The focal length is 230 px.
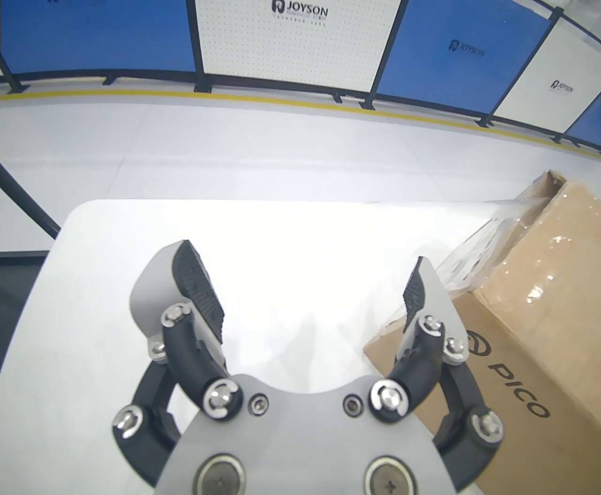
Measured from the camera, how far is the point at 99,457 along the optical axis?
164mm

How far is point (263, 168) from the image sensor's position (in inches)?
54.79

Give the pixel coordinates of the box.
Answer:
[539, 291]

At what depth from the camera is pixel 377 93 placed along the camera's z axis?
2.117 meters

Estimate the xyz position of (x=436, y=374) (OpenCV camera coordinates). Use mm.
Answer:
(41, 40, 69)

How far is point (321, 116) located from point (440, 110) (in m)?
1.499

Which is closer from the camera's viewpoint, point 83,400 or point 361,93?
point 83,400

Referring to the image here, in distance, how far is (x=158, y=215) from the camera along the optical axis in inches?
11.84

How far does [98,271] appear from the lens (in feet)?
0.811

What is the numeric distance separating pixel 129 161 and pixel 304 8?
161.1 centimetres

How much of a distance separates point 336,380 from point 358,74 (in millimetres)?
2438

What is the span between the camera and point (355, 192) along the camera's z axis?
1.416 m

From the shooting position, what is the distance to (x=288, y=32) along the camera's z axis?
160.9 centimetres

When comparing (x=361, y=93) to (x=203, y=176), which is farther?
(x=361, y=93)

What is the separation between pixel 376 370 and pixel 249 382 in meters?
0.219

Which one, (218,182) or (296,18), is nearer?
(218,182)

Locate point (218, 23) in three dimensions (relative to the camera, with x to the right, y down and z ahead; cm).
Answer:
(-62.7, -159.3, 147.8)

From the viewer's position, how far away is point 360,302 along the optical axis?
279 millimetres
